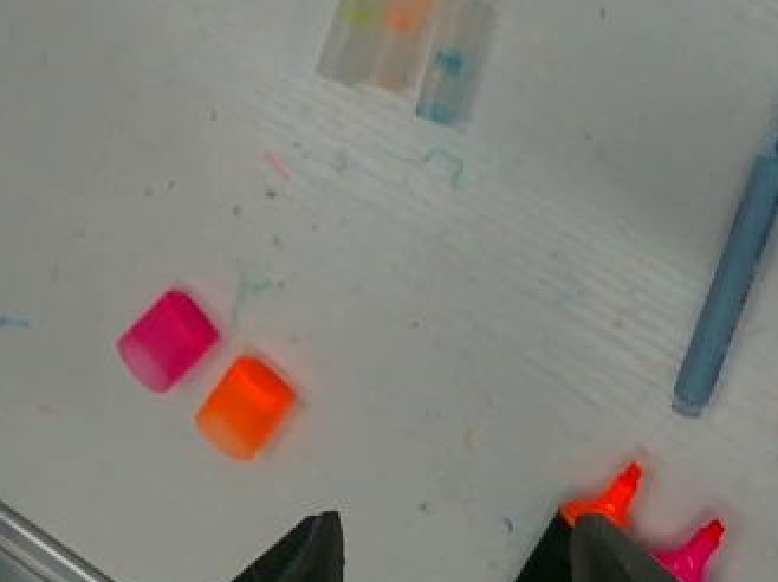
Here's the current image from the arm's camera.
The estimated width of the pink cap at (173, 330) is 35 millimeters.
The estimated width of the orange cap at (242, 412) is 27 millimeters.
